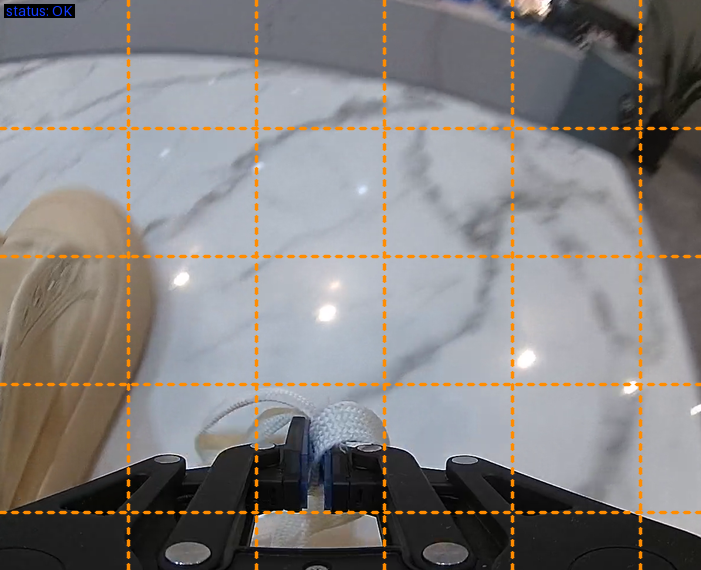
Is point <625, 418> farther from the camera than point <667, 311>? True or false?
False
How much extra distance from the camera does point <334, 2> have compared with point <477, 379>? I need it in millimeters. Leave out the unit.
940
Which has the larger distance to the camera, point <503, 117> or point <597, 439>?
point <503, 117>
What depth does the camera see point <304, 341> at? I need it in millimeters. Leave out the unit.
249
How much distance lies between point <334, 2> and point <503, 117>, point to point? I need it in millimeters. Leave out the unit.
1026
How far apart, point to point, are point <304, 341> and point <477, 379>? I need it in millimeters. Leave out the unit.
105
